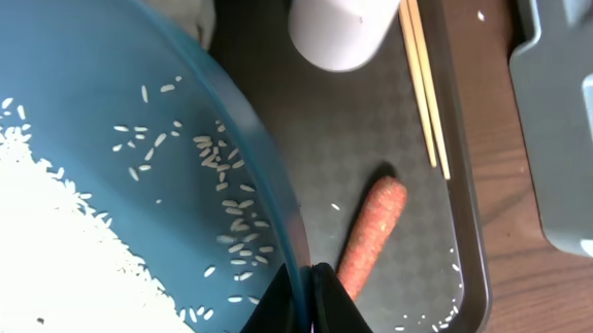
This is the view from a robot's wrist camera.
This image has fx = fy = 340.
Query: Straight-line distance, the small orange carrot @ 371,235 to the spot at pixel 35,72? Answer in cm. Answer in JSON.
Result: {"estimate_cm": 20.6}
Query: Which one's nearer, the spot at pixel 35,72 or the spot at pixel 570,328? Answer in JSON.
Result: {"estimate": "spot at pixel 35,72"}
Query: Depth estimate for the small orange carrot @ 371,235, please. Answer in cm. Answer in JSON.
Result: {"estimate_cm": 23.8}
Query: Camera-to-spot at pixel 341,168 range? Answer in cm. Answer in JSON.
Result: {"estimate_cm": 26.2}
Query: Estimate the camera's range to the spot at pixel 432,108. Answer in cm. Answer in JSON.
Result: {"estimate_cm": 26.3}
